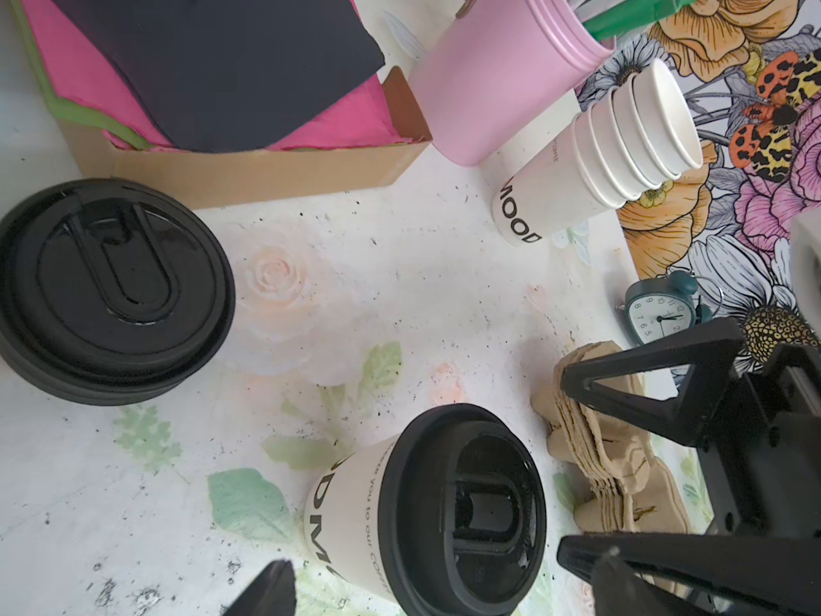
From the camera's view, would pushing the white paper cup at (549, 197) on its left side make it slide toward the black lid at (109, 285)?
no
If the camera had to face away from the white paper cup, which way would it rotate, right or left?
left
If you stood opposite the camera facing the lens, which side is the black lid on, right or left?
right
If two balls were rolled at equal speed straight from the camera, one to the black lid and one to the white paper cup, which object would be hit first, the black lid or the white paper cup?
the black lid
Moving straight at a fixed speed, which of the black lid or the white paper cup would take the camera fewer seconds to touch?
the black lid
